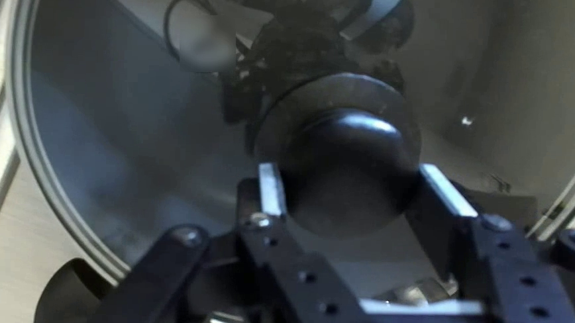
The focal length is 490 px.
How far does the point at (510,253) lie from the point of view of this shot?

Around 11.4 cm

Assess if the point at (512,253) is at a larger distance from the camera than the knob at (350,150).

No

Could you check which is nearer to the camera, the point at (131,294) or the point at (305,131)?

The point at (131,294)

What is the distance between the camera and the point at (182,230)?

Around 11.8 cm

The point at (520,293) is how far from the camera?

Around 9.7 cm

How far apart, point to point, are the point at (510,253) and the knob at (350,150)?

Around 5.6 cm

The point at (519,269) is less than 22 cm from camera, true?

Yes

